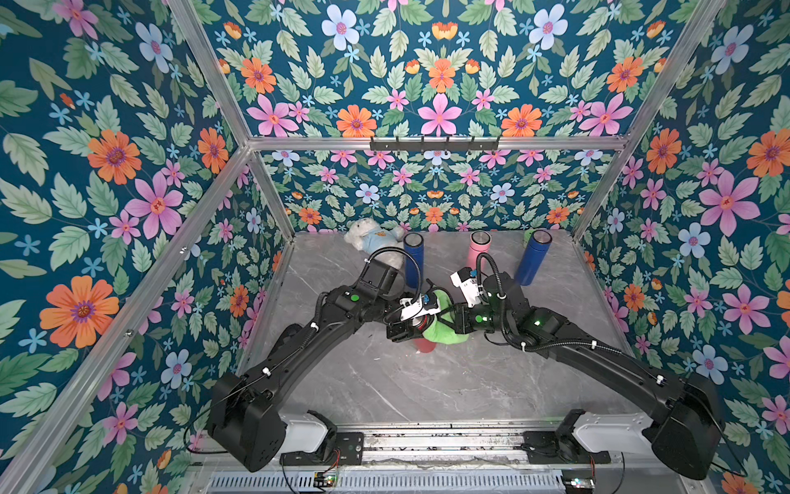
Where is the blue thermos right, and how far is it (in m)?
(533, 257), 0.965 m
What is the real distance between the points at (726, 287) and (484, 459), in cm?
68.3
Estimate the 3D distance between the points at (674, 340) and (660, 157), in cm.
51.0
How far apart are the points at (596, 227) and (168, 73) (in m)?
1.36
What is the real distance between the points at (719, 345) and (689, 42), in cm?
72.8
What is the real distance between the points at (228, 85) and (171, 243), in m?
0.47
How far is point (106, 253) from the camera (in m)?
0.55
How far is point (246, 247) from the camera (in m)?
1.00
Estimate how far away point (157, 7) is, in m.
0.65
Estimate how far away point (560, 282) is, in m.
1.08
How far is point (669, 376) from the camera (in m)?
0.44
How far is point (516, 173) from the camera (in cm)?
106.2
